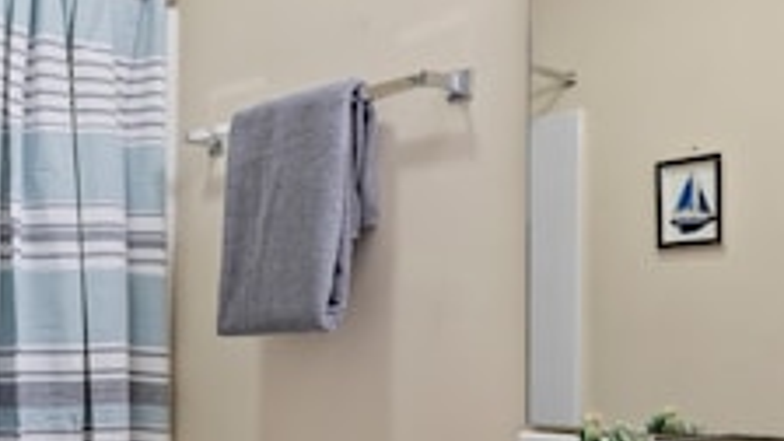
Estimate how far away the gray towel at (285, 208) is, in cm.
156.4
